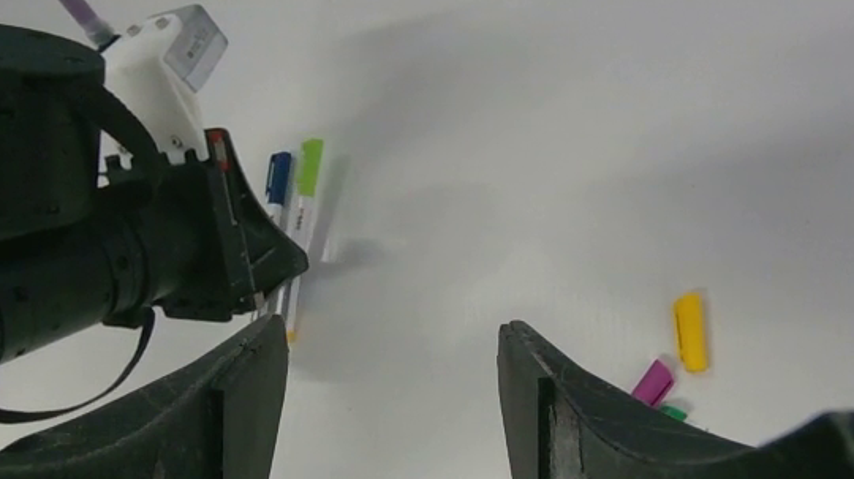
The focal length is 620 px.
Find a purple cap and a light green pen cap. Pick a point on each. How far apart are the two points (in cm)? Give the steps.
Purple cap: pixel (655, 383), depth ≈ 32.9 cm
Light green pen cap: pixel (312, 150), depth ≈ 45.2 cm
Gap across the image ≈ 24.8 cm
Depth gap = 45.2 − 32.9 = 12.3 cm
Straight-line distance = √(gap across the image² + depth gap²) = √(24.8² + 12.3²) = 27.7 cm
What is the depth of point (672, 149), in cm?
37.1
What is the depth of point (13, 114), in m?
0.200
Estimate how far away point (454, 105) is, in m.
0.427
